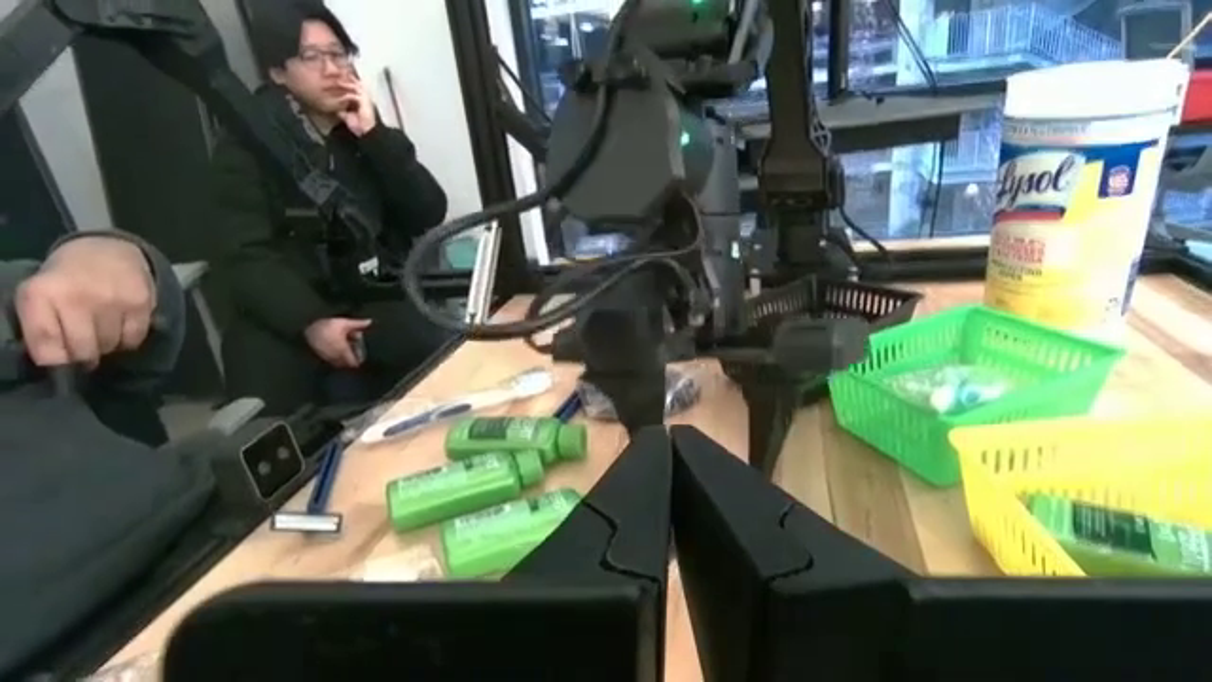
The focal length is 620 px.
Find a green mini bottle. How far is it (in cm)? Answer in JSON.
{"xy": [481, 434], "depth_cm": 43.9}
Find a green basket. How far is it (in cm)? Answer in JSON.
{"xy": [881, 410], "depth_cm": 38.6}
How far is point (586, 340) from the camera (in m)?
0.299
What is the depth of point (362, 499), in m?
0.423
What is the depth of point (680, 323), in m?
0.309
